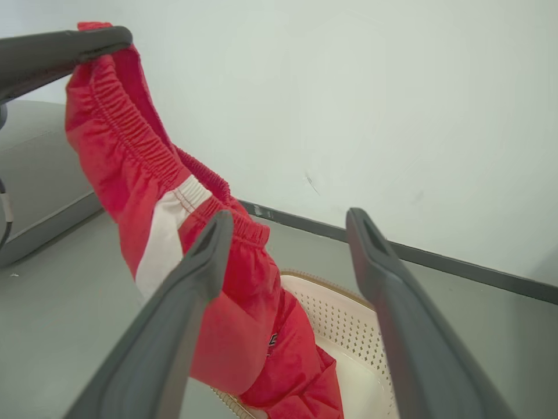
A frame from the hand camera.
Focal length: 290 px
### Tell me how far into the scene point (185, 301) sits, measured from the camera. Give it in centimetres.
Looks like 7.1 cm.

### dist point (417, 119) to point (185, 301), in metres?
Around 0.536 m.

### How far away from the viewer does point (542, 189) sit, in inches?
The camera is 18.1 in from point (542, 189).

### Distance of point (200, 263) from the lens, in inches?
Roughly 3.2 in from the viewpoint.

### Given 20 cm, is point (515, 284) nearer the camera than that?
no

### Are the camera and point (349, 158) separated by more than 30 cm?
yes

